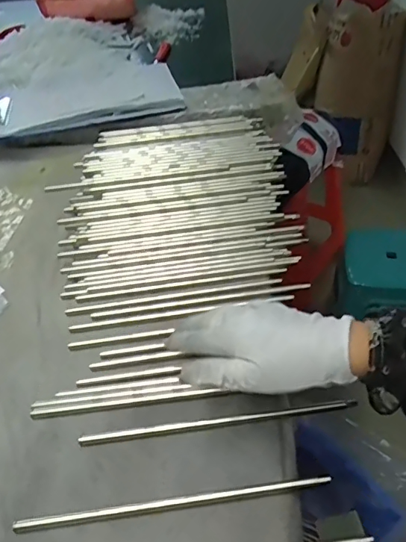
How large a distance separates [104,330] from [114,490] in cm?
16.6

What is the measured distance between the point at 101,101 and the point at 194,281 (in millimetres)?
441

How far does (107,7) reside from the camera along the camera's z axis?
4.483 ft

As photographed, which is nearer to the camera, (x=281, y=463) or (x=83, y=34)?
(x=281, y=463)

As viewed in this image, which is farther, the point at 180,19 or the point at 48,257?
the point at 180,19

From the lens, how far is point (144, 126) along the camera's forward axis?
30.03 inches

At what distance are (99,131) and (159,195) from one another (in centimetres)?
27.4

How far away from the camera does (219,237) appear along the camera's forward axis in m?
0.538

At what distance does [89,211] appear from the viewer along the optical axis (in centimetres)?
57.9

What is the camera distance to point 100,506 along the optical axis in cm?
33.6

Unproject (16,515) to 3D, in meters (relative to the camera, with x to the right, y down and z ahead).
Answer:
(-0.135, 0.178, 0.342)

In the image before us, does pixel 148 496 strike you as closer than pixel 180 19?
Yes

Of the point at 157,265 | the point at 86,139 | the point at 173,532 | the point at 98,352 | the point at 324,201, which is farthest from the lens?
the point at 324,201

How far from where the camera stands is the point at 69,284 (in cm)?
52.7

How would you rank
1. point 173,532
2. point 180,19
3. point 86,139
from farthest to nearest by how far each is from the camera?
point 180,19
point 86,139
point 173,532

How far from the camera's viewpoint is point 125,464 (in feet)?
1.175

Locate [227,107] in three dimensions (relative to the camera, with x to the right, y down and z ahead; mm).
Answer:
(41, -262, 771)

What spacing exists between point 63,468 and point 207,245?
271 millimetres

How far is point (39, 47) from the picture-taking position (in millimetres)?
1062

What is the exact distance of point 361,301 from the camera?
47.19 inches

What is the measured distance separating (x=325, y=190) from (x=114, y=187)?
112.7 centimetres

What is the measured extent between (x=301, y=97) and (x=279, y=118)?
5.179 feet

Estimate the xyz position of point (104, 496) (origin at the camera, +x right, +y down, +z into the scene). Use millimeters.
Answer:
(-73, 167, 342)
